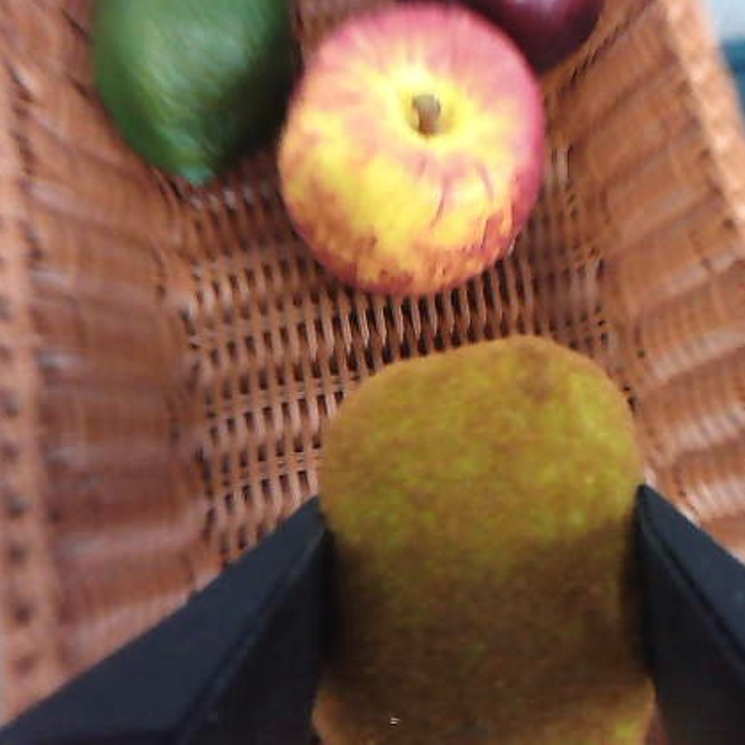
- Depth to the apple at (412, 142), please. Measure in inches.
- 7.5 inches
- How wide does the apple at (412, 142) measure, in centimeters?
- 6.2 centimeters
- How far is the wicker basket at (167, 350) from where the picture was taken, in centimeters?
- 23.0 centimeters
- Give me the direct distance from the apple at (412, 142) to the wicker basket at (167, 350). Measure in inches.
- 3.8 inches
